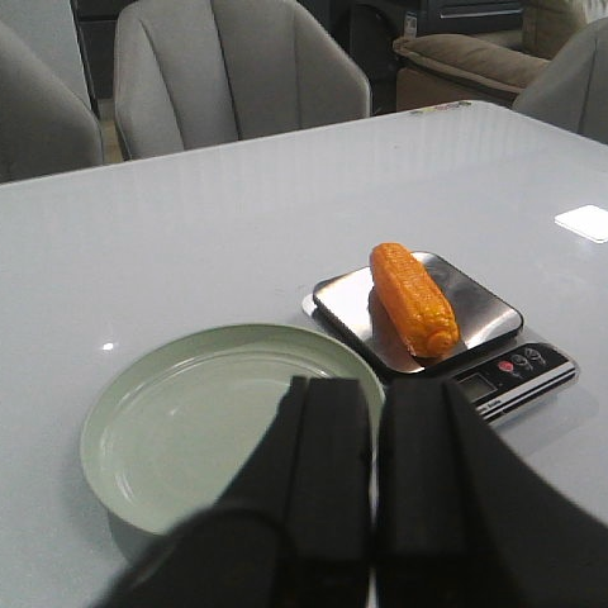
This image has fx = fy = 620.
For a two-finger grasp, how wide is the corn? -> approximately 4.2 centimeters
